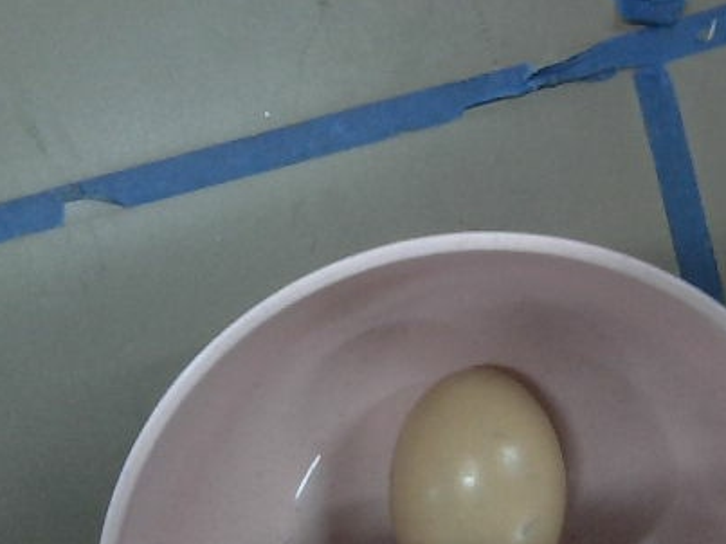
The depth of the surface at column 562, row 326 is 19.3 cm.
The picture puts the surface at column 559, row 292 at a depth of 17.6 cm.
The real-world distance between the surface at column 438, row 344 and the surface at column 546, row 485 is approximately 4.3 cm.
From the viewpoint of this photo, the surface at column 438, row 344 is 20.6 cm away.
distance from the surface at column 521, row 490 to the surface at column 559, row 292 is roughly 4.9 cm
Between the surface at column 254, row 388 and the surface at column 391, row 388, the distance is 4.0 cm.
